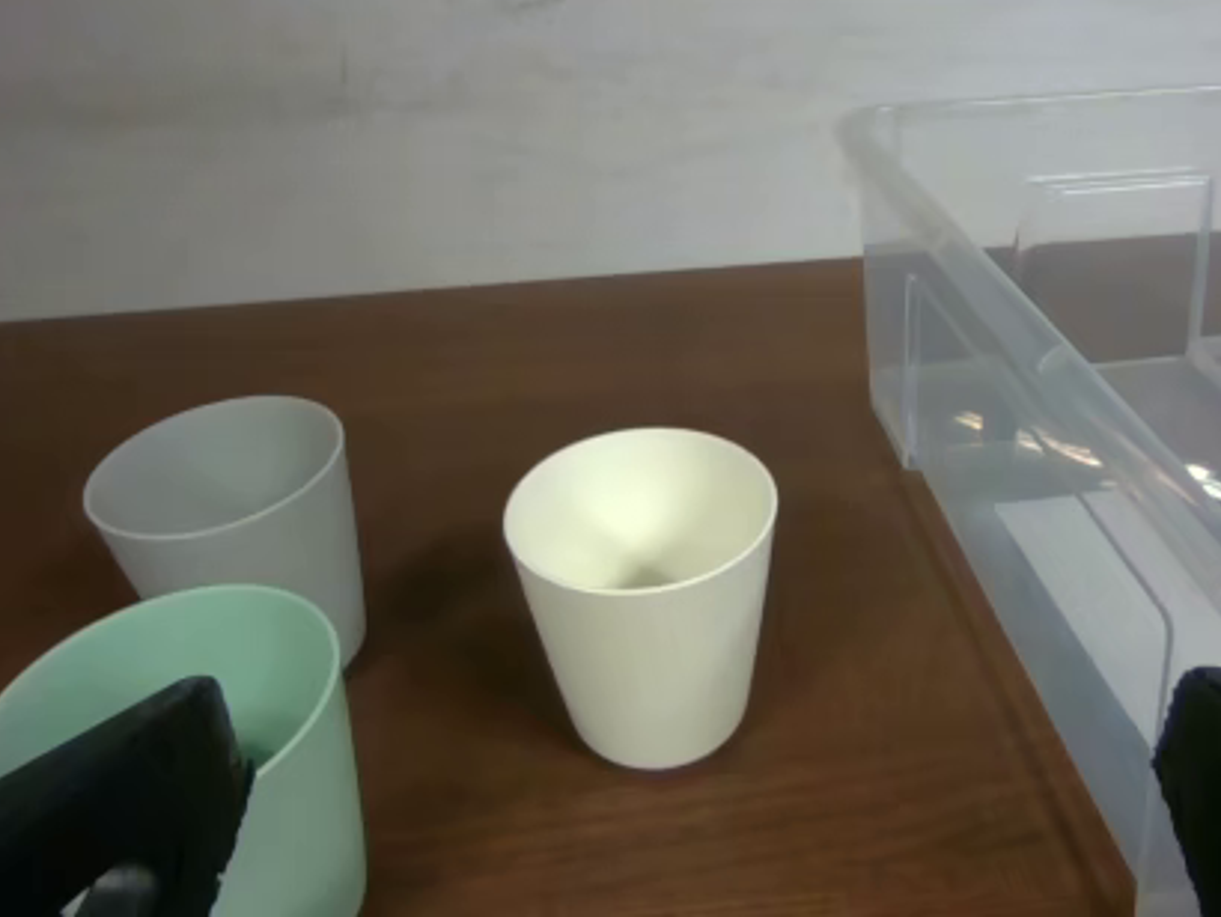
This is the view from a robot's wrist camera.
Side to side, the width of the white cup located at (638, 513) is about 64 mm.
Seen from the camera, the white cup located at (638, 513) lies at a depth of 314 mm.
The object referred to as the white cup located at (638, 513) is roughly 102 mm long.
